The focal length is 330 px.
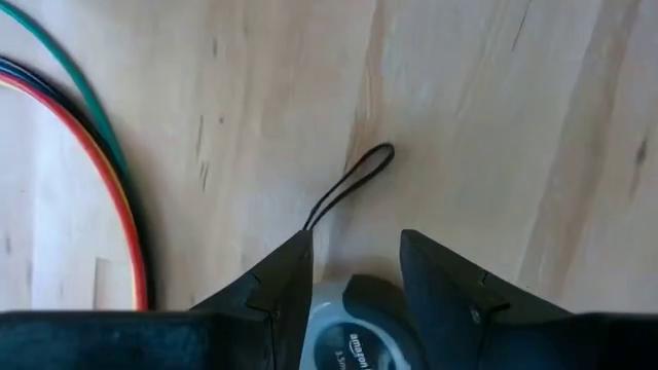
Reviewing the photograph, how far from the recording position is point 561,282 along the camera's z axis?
0.482ft

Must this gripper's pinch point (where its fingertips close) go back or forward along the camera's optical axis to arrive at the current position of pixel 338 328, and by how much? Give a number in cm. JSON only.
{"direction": "forward", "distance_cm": 2.4}

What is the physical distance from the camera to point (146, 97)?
172 mm

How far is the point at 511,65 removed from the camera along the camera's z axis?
5.50 inches

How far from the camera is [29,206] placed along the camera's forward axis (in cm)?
19.5

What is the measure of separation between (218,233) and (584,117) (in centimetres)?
17.7

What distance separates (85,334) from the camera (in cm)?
3.5

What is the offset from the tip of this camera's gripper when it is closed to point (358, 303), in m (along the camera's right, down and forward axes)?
(0.001, 0.028, 0.026)

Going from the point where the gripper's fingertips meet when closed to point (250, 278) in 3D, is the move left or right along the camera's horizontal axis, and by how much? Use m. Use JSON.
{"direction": "left", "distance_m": 0.027}

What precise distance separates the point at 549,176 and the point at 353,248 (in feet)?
0.303

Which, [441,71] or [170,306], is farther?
[170,306]

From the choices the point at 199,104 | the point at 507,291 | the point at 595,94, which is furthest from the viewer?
the point at 199,104

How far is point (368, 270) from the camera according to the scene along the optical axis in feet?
0.532

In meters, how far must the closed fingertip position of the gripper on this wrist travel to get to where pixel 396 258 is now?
0.056

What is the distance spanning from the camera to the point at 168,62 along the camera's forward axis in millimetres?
167

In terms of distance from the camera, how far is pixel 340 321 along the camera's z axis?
0.133m

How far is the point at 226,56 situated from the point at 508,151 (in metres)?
0.138

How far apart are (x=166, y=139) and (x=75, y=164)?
0.060 meters

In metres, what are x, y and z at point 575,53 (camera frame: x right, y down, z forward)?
(0.100, -0.055, 0.135)

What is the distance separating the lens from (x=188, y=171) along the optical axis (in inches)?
6.81

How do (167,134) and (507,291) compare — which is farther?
(167,134)

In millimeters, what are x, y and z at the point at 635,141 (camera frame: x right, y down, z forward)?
(125, -19, 135)

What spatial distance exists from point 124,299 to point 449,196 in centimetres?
18.7

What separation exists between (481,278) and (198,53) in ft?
0.524

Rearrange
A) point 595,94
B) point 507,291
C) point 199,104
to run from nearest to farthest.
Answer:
point 507,291 → point 595,94 → point 199,104

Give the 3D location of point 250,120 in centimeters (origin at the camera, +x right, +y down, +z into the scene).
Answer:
(-4.0, -3.3, 16.3)

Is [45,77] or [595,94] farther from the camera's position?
[45,77]
